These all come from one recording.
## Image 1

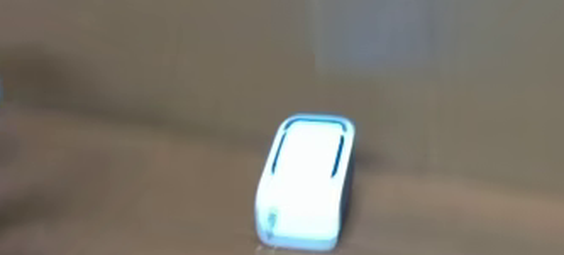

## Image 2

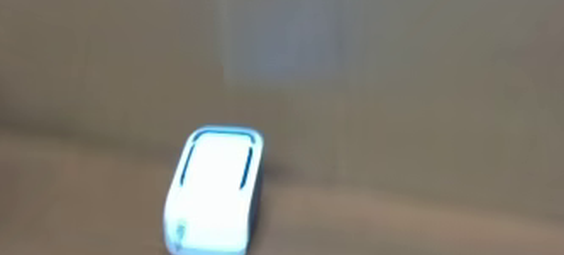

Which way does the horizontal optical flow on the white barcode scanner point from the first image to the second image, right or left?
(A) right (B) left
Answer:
(B) left
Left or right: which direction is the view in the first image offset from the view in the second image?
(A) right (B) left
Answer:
(B) left
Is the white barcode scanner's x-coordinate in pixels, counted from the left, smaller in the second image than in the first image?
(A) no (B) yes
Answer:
(B) yes
